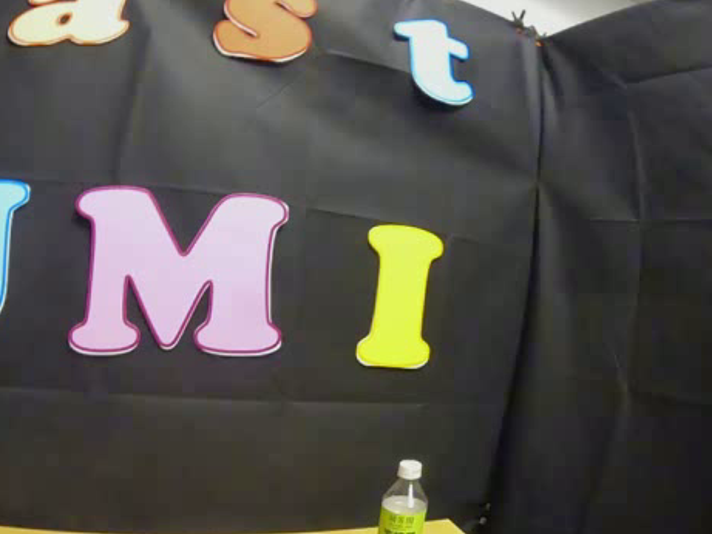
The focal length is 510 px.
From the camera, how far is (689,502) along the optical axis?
0.667 m

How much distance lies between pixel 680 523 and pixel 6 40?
158.6 centimetres

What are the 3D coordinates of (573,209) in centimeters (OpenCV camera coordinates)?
(47.6, -16.6, 104.3)

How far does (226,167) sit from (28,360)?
0.491 metres

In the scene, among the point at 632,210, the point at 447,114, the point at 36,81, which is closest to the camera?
the point at 36,81

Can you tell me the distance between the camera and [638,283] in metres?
0.888

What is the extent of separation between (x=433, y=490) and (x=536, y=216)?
0.732 m

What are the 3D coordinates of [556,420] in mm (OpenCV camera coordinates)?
(432, 345, 961)

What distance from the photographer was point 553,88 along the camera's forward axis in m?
1.120

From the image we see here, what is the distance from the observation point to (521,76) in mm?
1153

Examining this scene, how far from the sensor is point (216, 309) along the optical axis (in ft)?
2.640

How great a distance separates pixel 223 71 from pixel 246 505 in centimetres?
90.5

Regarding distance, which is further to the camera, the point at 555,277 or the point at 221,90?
the point at 555,277

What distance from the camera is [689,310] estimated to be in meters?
0.786

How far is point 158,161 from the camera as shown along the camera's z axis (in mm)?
789

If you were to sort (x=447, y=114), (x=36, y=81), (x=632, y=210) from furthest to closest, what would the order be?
1. (x=447, y=114)
2. (x=632, y=210)
3. (x=36, y=81)

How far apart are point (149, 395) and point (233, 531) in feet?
1.080

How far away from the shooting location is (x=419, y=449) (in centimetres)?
93.9

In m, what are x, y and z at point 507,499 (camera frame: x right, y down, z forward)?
(0.362, 0.578, 0.995)

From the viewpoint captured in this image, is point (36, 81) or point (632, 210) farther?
point (632, 210)

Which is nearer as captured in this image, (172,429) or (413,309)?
(172,429)

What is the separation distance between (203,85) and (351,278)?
486 mm

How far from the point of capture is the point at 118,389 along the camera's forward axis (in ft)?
2.367
